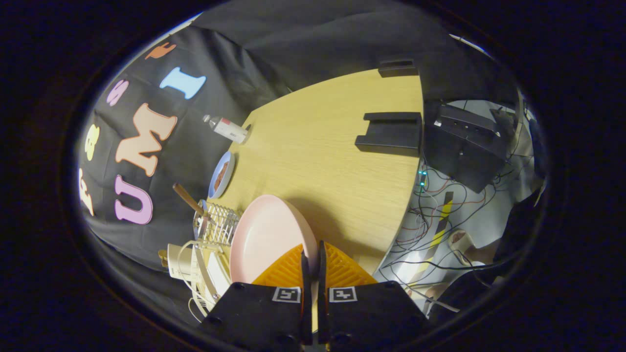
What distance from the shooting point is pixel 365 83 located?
0.775 ft

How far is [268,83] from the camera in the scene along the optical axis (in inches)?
27.83

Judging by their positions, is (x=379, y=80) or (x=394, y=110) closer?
(x=394, y=110)

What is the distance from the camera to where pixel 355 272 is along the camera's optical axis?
0.288ft

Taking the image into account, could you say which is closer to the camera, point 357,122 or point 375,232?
point 375,232

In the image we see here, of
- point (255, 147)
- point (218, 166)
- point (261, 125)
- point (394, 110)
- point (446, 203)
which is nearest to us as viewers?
point (394, 110)

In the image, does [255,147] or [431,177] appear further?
[431,177]

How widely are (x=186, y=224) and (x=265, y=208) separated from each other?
920 mm

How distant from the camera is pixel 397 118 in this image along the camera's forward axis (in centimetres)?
14.8

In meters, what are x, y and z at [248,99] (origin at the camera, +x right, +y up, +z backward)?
(-0.370, 0.513, -0.701)

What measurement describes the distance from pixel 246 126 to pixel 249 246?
1.908 feet

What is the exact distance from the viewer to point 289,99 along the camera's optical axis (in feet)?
1.376

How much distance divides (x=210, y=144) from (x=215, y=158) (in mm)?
99

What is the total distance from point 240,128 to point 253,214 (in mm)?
398

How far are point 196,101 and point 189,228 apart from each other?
0.866 metres

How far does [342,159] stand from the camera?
0.212 m

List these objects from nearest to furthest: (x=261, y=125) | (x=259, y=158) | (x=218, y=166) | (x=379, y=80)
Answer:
(x=379, y=80), (x=259, y=158), (x=261, y=125), (x=218, y=166)

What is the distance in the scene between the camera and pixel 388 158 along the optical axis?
0.559ft

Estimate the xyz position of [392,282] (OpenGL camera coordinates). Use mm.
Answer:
(41, -63, -63)

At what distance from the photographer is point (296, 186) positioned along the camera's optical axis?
249 millimetres

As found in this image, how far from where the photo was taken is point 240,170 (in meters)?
0.431

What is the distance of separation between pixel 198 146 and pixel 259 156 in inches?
22.83

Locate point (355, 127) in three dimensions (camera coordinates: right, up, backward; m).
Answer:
(0.057, 0.093, -0.217)
